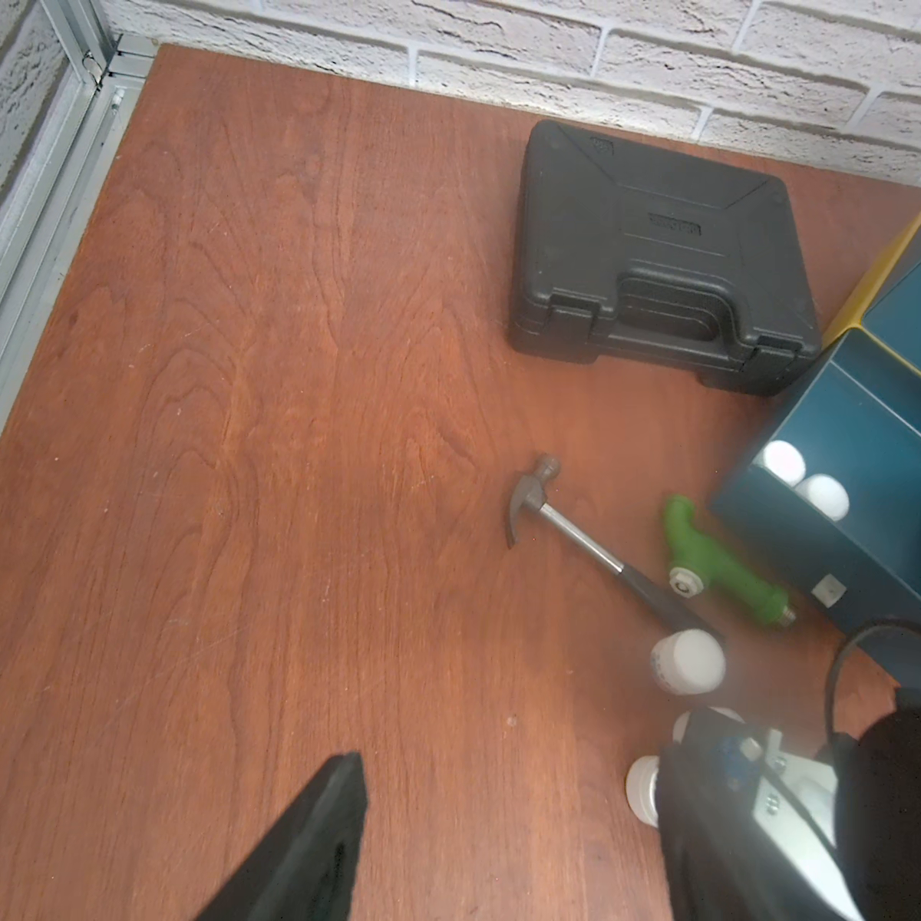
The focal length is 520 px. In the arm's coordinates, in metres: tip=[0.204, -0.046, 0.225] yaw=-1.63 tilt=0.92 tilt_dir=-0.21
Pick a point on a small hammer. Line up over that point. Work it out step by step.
Small hammer: at (576, 533)
Where the gripper would land: (444, 744)
Gap right in the image ≈ 0.082 m
Gap up in the image ≈ 0.118 m
Image right, in the arm's axes = (cos(yaw), sin(yaw)) = (cos(-1.63), sin(-1.63)) = (-0.059, -0.998)
Image up, in the arm's axes = (-sin(yaw), cos(yaw)) = (0.998, -0.059)
Move = gap right × image right + gap up × image up = 0.082 × (-0.059, -0.998) + 0.118 × (0.998, -0.059) = (0.113, -0.089) m
New position = tip + move = (0.204, -0.046) + (0.113, -0.089) = (0.317, -0.135) m
Distance to move = √(0.113² + (-0.089)²) = 0.144 m
Already lined up (within 0.02 m)? 0.144 ≥ 0.02, so no
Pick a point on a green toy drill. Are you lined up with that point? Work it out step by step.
Green toy drill: at (719, 569)
Where the gripper would land: (444, 744)
Gap right in the image ≈ 0.180 m
Gap up in the image ≈ 0.098 m
Image right, in the arm's axes = (cos(yaw), sin(yaw)) = (cos(-1.63), sin(-1.63)) = (-0.059, -0.998)
Image up, in the arm's axes = (-sin(yaw), cos(yaw)) = (0.998, -0.059)
Move = gap right × image right + gap up × image up = 0.180 × (-0.059, -0.998) + 0.098 × (0.998, -0.059) = (0.087, -0.185) m
New position = tip + move = (0.204, -0.046) + (0.087, -0.185) = (0.291, -0.231) m
Distance to move = √(0.087² + (-0.185)²) = 0.204 m
Lined up (within 0.02 m)? 0.204 ≥ 0.02, so no
